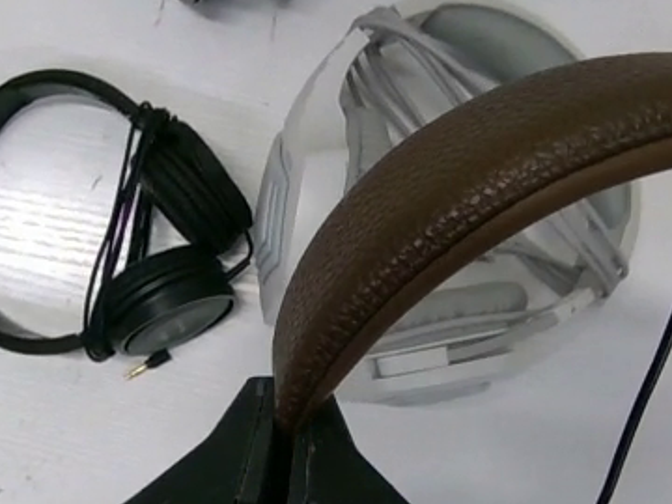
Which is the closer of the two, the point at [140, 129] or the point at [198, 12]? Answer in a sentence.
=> The point at [140, 129] is nearer the lens.
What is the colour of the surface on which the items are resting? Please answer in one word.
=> White
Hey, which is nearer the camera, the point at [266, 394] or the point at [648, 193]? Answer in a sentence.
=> I'd say the point at [266, 394].
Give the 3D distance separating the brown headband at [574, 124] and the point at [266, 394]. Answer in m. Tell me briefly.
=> approx 0.070 m
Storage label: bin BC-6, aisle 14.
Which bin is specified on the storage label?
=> The bin specified on the label is BC-6.
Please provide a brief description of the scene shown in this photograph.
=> A gripper at the bottom edge is close to one end of a curved, brown, leather-like band that arches across the view. Behind it, a pair of black headphones bound with its own cable lies on a white surface, beside a pale set of headphones that appears to be in a clear wrapping. A thin black cable is visible at the right.
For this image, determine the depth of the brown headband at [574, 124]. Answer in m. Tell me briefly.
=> Somewhere near 0.100 m.
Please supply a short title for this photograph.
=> Headphones on a Tabletop
